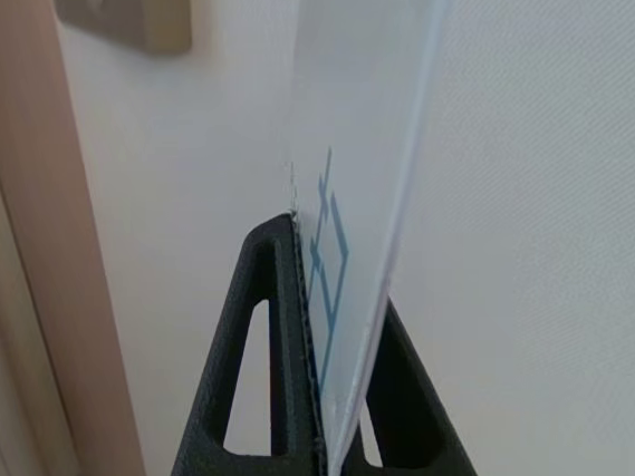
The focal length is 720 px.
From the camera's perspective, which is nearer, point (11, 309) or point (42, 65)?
point (42, 65)

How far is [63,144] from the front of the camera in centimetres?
60.0

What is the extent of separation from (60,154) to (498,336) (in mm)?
462

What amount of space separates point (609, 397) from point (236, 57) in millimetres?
189

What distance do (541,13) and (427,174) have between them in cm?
6.9

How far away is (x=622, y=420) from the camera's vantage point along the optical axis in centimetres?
25.0

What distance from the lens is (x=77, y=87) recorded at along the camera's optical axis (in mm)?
401

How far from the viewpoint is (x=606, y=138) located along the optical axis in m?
0.212

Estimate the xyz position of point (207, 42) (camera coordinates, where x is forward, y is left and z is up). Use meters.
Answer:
(0.307, 0.048, 0.083)

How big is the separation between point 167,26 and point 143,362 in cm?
27.5

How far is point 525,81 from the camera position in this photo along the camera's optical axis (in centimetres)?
22.1

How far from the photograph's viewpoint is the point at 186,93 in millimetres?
332

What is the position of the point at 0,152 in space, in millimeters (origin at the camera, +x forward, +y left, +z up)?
(710, 325, 89)

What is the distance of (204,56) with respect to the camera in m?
0.312

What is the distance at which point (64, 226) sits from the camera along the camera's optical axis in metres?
0.676

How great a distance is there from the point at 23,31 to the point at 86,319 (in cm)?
31.4

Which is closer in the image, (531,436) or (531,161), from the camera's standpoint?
(531,161)

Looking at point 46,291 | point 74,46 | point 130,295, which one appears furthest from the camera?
point 46,291

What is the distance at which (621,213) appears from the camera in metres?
0.219

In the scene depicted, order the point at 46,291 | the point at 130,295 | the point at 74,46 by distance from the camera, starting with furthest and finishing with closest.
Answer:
1. the point at 46,291
2. the point at 130,295
3. the point at 74,46

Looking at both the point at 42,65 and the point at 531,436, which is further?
the point at 42,65

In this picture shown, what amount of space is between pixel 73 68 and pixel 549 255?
0.281 m

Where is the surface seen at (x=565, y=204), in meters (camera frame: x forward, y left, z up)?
(0.230, -0.074, 0.010)
